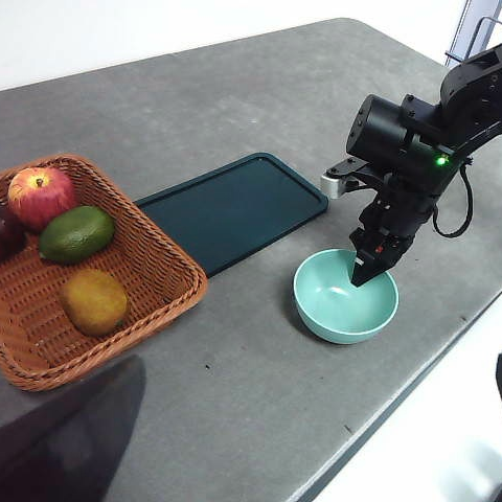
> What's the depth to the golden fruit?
0.469 meters.
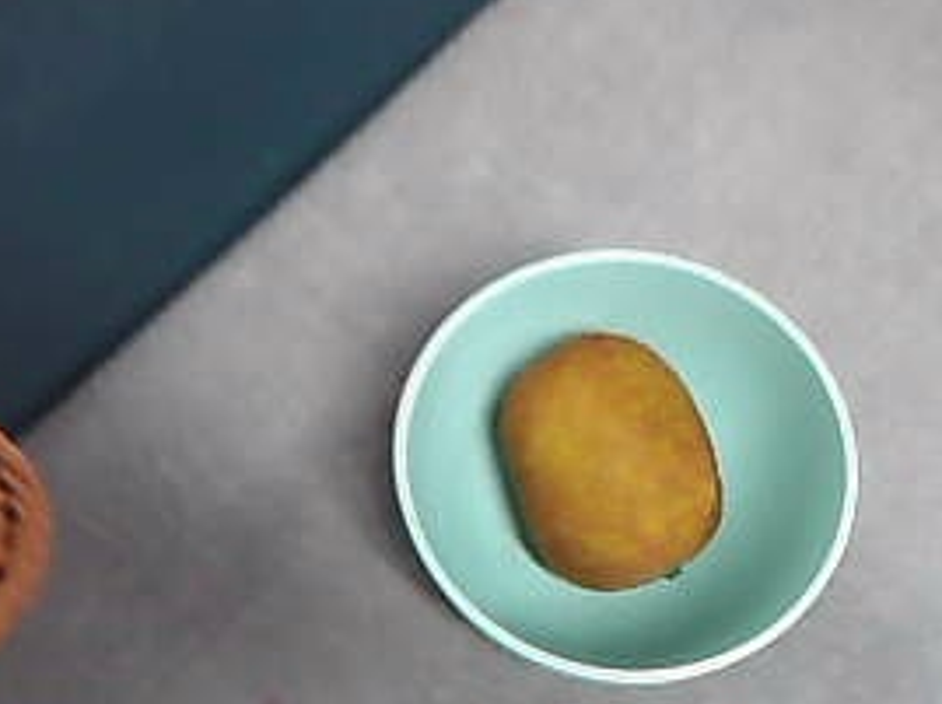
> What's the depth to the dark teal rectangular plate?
0.497 meters.
